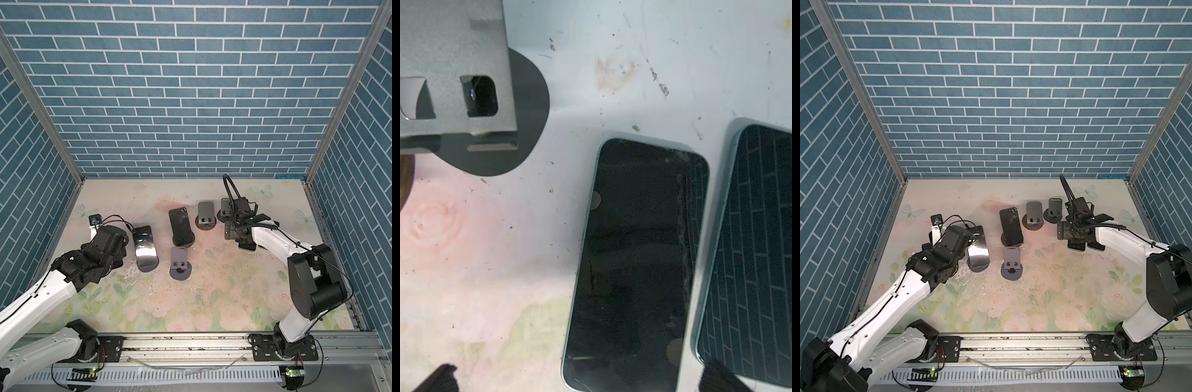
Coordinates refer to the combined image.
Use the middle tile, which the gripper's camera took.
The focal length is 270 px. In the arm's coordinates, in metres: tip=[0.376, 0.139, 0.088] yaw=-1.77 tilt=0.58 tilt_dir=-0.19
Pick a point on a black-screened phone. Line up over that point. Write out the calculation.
Black-screened phone: pixel (636, 270)
Where the gripper would land: (572, 324)
Offset right in the picture ~ 0.040 m
Offset up in the picture ~ 0.029 m
Picture right, in the arm's axes = (cos(yaw), sin(yaw)) = (cos(-1.77), sin(-1.77)) = (-0.198, -0.980)
Picture up, in the arm's axes = (-sin(yaw), cos(yaw)) = (0.980, -0.198)
Move = offset right * picture right + offset up * picture up = 0.040 * (-0.198, -0.980) + 0.029 * (0.980, -0.198) = (0.021, -0.045) m
Goal = tip + move = (0.376, 0.139) + (0.021, -0.045) = (0.397, 0.094) m
Distance to move = sqrt(0.021**2 + (-0.045)**2) = 0.050 m
Already lined up (within 0.02 m)? 0.050 >= 0.02, so no
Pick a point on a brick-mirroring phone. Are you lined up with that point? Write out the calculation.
Brick-mirroring phone: pixel (772, 258)
Where the gripper would land: (572, 324)
Offset right in the picture ~ 0.124 m
Offset up in the picture ~ 0.036 m
Picture right, in the arm's axes = (cos(yaw), sin(yaw)) = (cos(-1.77), sin(-1.77)) = (-0.198, -0.980)
Picture up, in the arm's axes = (-sin(yaw), cos(yaw)) = (0.980, -0.198)
Move = offset right * picture right + offset up * picture up = 0.124 * (-0.198, -0.980) + 0.036 * (0.980, -0.198) = (0.011, -0.129) m
Goal = tip + move = (0.376, 0.139) + (0.011, -0.129) = (0.387, 0.010) m
Distance to move = sqrt(0.011**2 + (-0.129)**2) = 0.129 m
Lined up (within 0.02 m)? 0.129 >= 0.02, so no
